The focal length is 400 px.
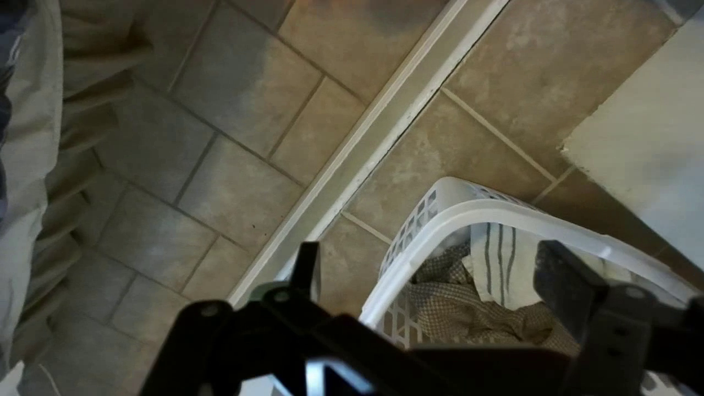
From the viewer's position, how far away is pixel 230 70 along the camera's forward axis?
1.054m

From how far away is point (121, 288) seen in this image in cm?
142.0

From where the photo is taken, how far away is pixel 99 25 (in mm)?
869

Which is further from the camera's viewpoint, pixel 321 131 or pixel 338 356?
pixel 321 131

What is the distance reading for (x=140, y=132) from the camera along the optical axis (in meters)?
1.146

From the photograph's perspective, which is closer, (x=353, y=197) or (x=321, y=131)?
(x=353, y=197)

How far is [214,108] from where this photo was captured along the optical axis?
3.620ft

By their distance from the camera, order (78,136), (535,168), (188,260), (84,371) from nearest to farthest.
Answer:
(535,168) < (78,136) < (188,260) < (84,371)

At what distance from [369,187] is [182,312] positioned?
68.6 centimetres

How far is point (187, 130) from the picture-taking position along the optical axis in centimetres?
113.7

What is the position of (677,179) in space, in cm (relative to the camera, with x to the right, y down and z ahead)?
(39.9, -2.6, 49.9)

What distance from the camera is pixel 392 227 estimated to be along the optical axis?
830mm

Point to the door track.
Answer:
(397,113)

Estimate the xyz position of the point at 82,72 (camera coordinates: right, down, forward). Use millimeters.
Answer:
(-589, -278, 877)

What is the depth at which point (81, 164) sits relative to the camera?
3.712 ft

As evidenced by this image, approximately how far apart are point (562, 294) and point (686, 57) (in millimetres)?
660

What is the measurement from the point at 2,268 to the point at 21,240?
0.208 ft

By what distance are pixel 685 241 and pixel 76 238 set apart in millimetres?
1551
